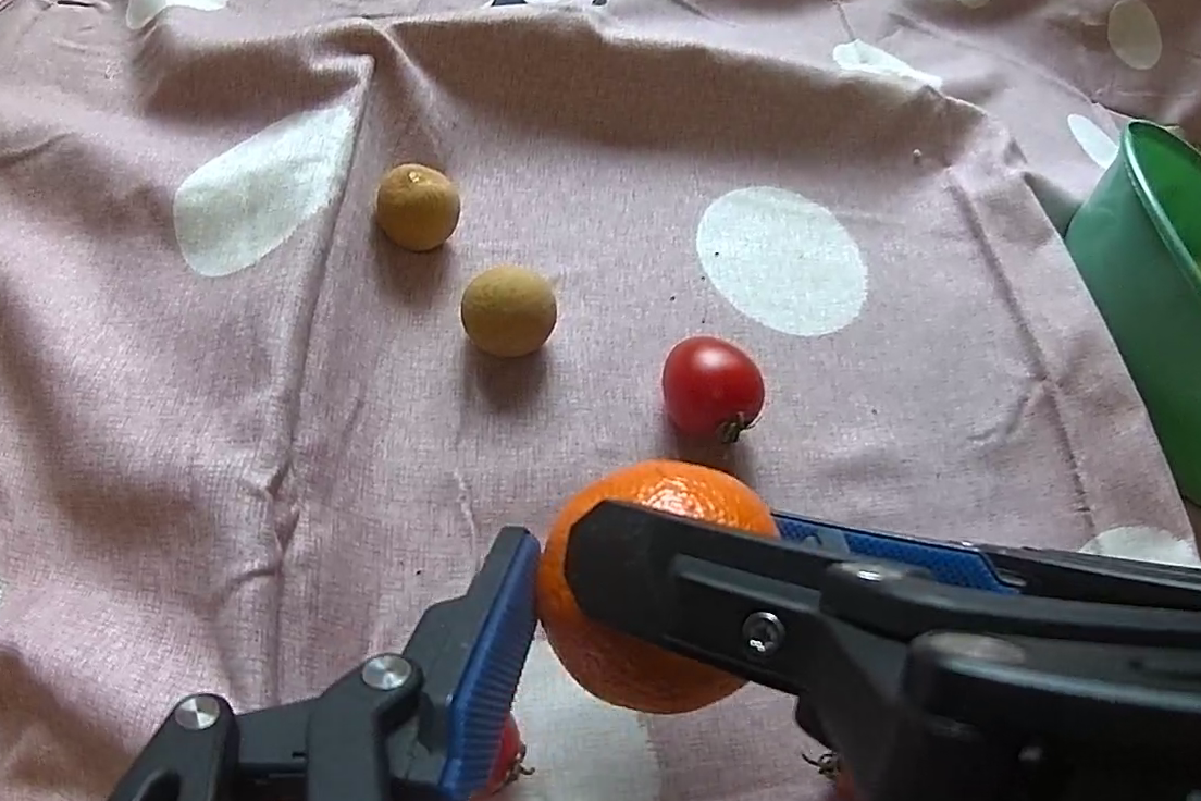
Suppose the green bowl located at (1160, 218) and a cup placed at the exact middle of the image trade positions. Which way does the cup travel, right or left?
right
If the arm drove the camera straight at either of the yellow-green fruit located at (507, 302) or the orange fruit located at (634, 675) at the same speed, which would leave less time to stop before impact?
the orange fruit
Scrolling through this picture from its lower end, which of the yellow-green fruit located at (507, 302) or the orange fruit located at (634, 675) do you come across first?
the orange fruit
To slide the green bowl located at (1160, 218) to the horizontal centre of the photo, which way should it move, right or left?
left
If the gripper ignored the item closer to the image's bottom edge, which of the orange fruit located at (634, 675) or the yellow-green fruit located at (507, 302) would it pick?
the yellow-green fruit
